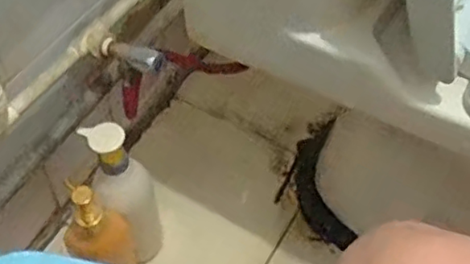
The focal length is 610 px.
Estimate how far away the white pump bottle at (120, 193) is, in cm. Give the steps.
Endpoints: (79, 127), (154, 258)
Physical size ≈ 19.4 cm
Apparent size = √((154 - 79)² + (258 - 127)²) = 151 px
Distance = focal length × physical size / apparent size = 610 × 19.4 / 151 = 78.4 cm
